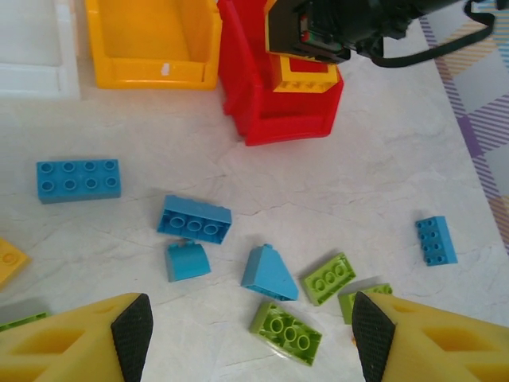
> Told to pick the object farther left in the photo, which should the robot choose: the long blue brick at 78,180 or the blue slope?
the long blue brick
> Which one, the blue slope or the long blue brick at 78,180, is not the leftmost of the two?
the blue slope
> If the picture were mirrored top-to-bottom, would the long blue brick at 78,180 then sit nearer the top edge than the blue slope?
no
